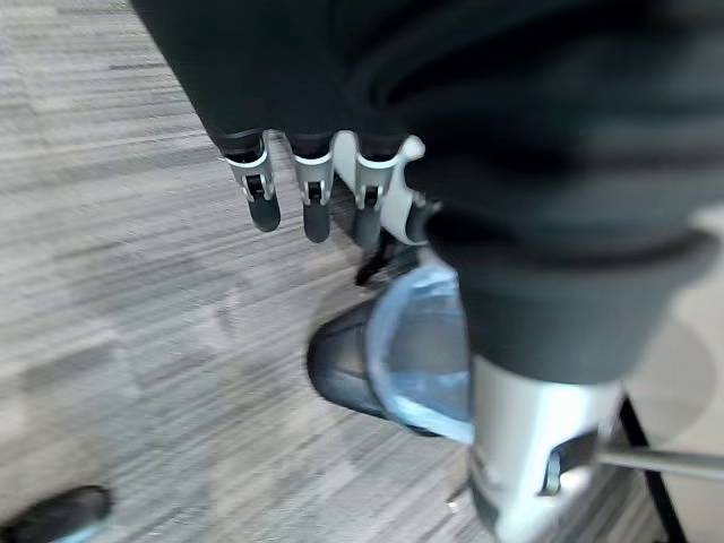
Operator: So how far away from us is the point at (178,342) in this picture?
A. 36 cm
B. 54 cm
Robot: B. 54 cm
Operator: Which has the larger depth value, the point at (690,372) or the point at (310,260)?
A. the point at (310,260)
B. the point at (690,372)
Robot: B. the point at (690,372)
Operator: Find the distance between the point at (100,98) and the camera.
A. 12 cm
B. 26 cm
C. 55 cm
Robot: C. 55 cm
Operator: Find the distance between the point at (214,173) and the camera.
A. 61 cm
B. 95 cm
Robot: A. 61 cm
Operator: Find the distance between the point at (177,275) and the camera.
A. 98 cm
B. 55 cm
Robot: B. 55 cm
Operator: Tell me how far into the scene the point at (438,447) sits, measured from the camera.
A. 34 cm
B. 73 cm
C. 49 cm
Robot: B. 73 cm
